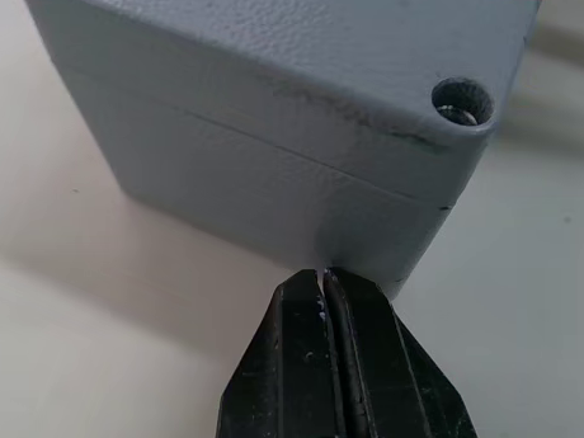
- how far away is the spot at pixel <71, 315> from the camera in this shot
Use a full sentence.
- The camera sees the spot at pixel <71, 315> at a depth of 10.5 centimetres.
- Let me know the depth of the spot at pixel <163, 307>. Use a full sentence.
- The spot at pixel <163, 307> lies at roughly 10.7 centimetres from the camera.
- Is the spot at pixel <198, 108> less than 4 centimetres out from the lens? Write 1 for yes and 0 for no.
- 0
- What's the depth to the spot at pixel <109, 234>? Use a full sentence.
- The spot at pixel <109, 234> has a depth from the camera of 11.4 centimetres.
